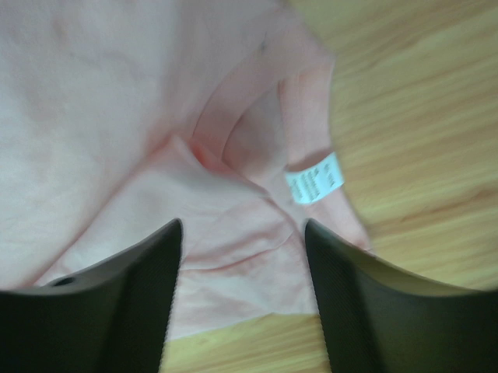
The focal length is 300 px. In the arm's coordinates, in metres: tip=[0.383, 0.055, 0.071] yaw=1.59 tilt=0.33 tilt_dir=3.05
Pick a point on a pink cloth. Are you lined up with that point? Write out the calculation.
Pink cloth: at (151, 113)
Where the gripper would land: (241, 176)
Gap right in the picture ≈ -0.050 m
Gap up in the picture ≈ 0.042 m
Picture right, in the arm's axes = (cos(yaw), sin(yaw)) = (cos(1.59), sin(1.59)) = (-0.019, 1.000)
Picture up, in the arm's axes = (-sin(yaw), cos(yaw)) = (-1.000, -0.019)
Move = gap right * picture right + gap up * picture up = -0.050 * (-0.019, 1.000) + 0.042 * (-1.000, -0.019) = (-0.041, -0.051) m
Goal = tip + move = (0.383, 0.055) + (-0.041, -0.051) = (0.342, 0.004) m
Distance to move = sqrt((-0.041)^2 + (-0.051)^2) = 0.065 m
Lined up (within 0.02 m)? 0.065 >= 0.02, so no
